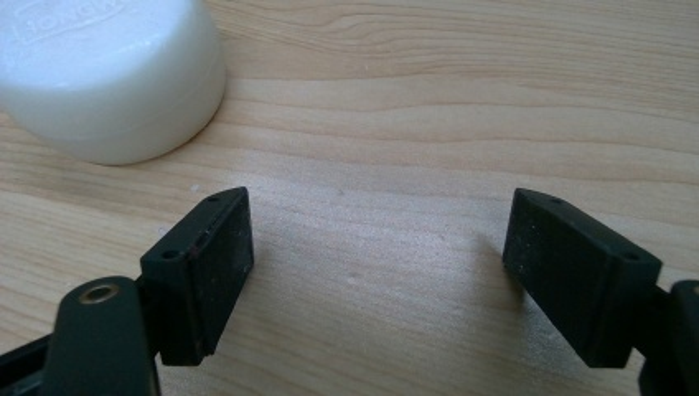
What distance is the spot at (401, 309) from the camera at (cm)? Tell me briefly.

Maybe 9.7 cm.

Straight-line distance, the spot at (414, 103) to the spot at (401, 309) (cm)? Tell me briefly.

That's roughly 7.4 cm.

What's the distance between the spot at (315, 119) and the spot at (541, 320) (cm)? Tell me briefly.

9.4 cm

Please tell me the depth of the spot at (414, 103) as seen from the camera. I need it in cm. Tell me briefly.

I'd estimate 13.2 cm.

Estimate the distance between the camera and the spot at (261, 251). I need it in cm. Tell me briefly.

I'd estimate 10.5 cm.

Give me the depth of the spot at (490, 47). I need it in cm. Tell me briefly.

Depth: 14.6 cm.

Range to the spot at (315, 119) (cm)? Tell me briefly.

Roughly 12.8 cm from the viewpoint.

